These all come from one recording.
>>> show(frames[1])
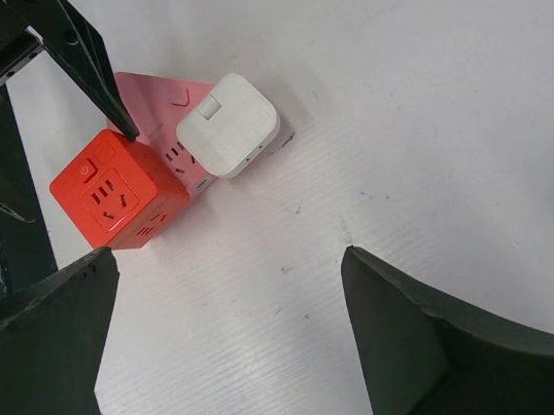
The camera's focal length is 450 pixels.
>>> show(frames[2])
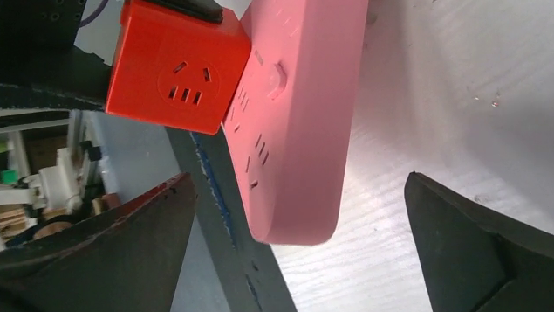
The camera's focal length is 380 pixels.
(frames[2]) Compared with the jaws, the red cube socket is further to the left in the image.
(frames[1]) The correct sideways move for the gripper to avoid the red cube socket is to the right.
